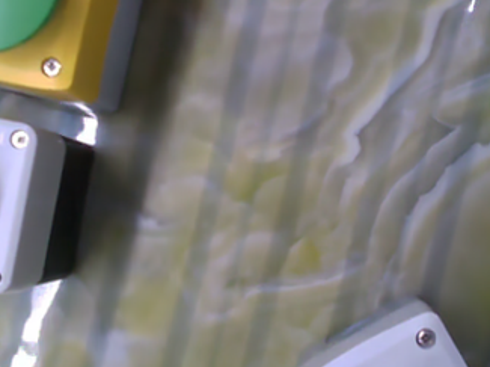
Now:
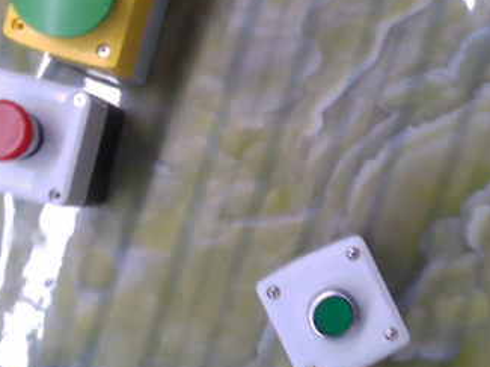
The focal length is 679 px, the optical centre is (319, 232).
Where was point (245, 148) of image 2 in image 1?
[257, 188]
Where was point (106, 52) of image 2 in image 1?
[55, 68]
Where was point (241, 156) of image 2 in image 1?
[253, 198]
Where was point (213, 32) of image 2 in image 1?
[205, 36]
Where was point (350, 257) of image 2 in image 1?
[422, 344]
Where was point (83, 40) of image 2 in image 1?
[21, 53]
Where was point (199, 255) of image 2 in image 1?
[204, 336]
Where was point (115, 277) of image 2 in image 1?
out of view
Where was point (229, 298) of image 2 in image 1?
out of view
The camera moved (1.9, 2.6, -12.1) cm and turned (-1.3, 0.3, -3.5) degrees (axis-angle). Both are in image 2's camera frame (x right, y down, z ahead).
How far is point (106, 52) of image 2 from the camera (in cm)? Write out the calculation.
Same point in image 1: (55, 68)
Lens distortion: small
With the camera's turn undone = (55, 68) rotated by (1.3, -0.3, 3.5) degrees = (60, 35)
Parallax in x = 60 − 106 = -46 px
Pixels from centre = 60 − 319 = -259 px
Depth = (focal length × move right − pixels from centre × move ahead) / parallax = (679 × 1.9 − (-259) × (-12.1)) / (-46) = (1290.1 − 3133.9) / (-46) = -1843.8 / (-46) = 40.1 cm
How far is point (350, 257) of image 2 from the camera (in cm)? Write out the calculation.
Same point in image 1: (422, 344)
Lens distortion: small
With the camera's turn undone = (422, 344) rotated by (1.3, -0.3, 3.5) degrees = (411, 334)
Parallax in y = 334 − 257 = 77 px
Pixels from centre = 334 − 232 = 102 px
Depth = (focal length × move down − pixels from centre × move ahead) / parallax = (679 × 2.6 − 102 × (-12.1)) / 77 = (1765.4 − (-1234.2)) / 77 = 2999.6 / 77 = 39.0 cm
